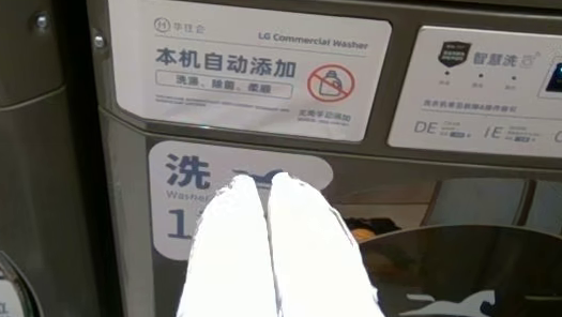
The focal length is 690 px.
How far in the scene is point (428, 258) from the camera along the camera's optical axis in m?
0.668

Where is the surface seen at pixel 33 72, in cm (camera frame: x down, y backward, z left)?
(-6.9, -55.0, 19.7)

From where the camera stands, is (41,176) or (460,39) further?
(41,176)

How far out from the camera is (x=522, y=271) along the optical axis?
69.7 centimetres

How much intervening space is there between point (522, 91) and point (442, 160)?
0.079 meters

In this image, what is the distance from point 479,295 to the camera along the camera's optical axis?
718 millimetres

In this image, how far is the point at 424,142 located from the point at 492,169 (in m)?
0.063

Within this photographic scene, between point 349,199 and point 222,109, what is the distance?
13.7cm

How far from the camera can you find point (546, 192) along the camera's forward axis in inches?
23.42

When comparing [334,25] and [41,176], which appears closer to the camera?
[334,25]

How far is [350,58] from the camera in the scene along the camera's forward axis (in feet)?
1.619

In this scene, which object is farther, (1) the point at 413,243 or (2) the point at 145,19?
(1) the point at 413,243

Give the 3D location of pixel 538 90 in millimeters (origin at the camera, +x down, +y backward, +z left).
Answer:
(-45, -510, -176)

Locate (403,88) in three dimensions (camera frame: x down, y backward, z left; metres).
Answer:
(-0.048, -0.509, -0.083)

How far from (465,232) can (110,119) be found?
1.069 ft

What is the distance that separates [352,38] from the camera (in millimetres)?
481

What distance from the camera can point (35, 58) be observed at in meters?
0.544

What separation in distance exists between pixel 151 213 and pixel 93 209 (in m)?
0.107

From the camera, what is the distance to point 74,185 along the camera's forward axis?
2.149 ft

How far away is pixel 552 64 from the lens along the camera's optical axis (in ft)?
1.627

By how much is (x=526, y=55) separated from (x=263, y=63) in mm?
173
